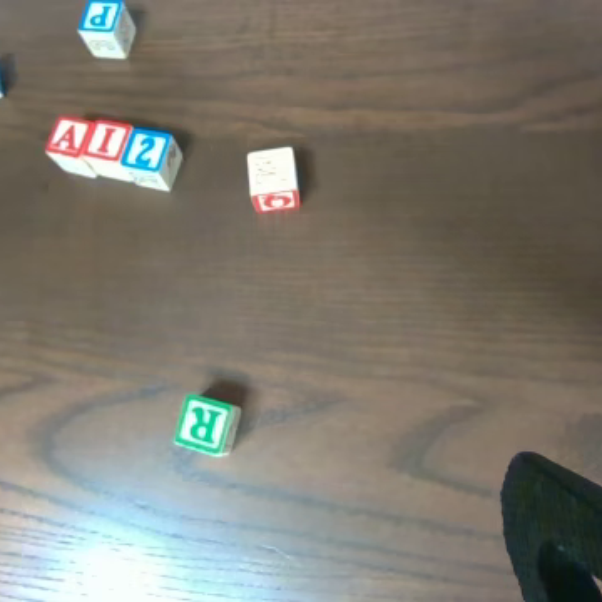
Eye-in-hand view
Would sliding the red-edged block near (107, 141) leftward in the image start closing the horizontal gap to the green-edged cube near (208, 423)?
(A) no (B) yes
A
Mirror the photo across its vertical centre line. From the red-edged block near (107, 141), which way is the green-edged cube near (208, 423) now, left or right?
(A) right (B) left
B
